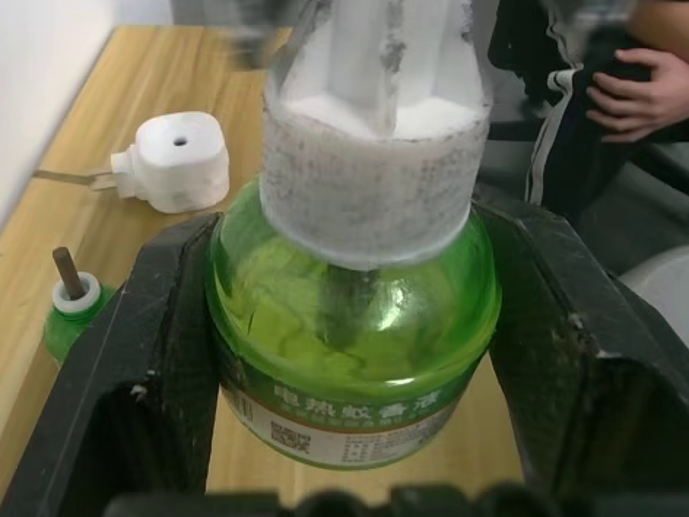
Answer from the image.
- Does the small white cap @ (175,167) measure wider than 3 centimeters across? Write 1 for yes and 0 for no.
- 1
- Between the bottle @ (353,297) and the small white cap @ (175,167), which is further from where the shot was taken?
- The small white cap, by depth.
